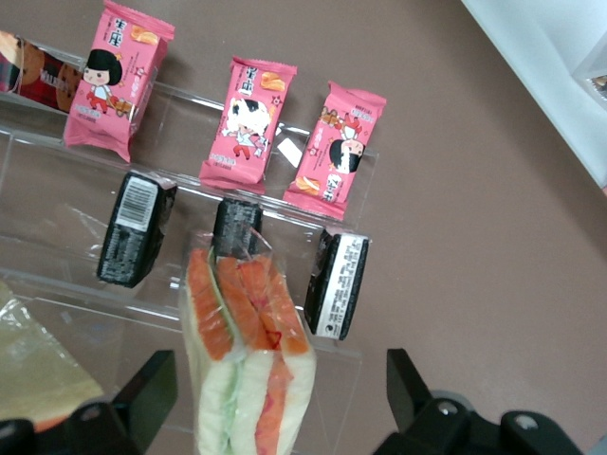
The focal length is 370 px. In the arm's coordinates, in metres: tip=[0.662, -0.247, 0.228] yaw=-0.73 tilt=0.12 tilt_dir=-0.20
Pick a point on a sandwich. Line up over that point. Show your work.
Sandwich: pixel (248, 355)
Spot straight below the gripper: (284, 353)
Gap right in the image: about -0.014 m
Gap up in the image: about 0.006 m
Image right, in the arm's axes = (cos(yaw), sin(yaw)) = (cos(-0.73), sin(-0.73)) = (0.745, -0.667)
Image up, in the arm's axes = (-sin(yaw), cos(yaw)) = (0.667, 0.745)
Move = gap right * image right + gap up * image up = -0.014 * (0.745, -0.667) + 0.006 * (0.667, 0.745) = (-0.006, 0.014) m
New position = tip + move = (0.662, -0.247) + (-0.006, 0.014) = (0.656, -0.233) m
Distance to move = sqrt((-0.006)^2 + 0.014^2) = 0.015 m
Lined up to begin with (within 0.02 m)? 0.015 < 0.02, so yes
